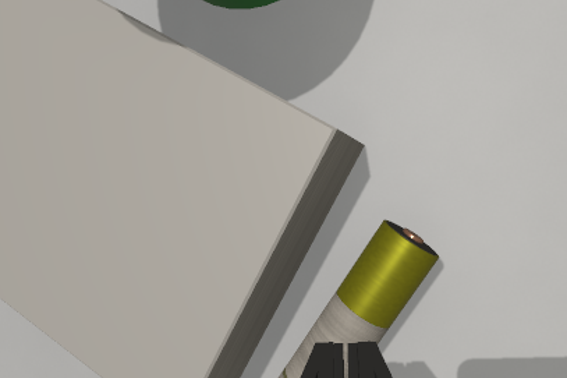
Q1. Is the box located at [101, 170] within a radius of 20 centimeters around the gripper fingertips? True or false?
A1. true

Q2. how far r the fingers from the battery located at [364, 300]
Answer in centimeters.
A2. ~3.9 centimeters

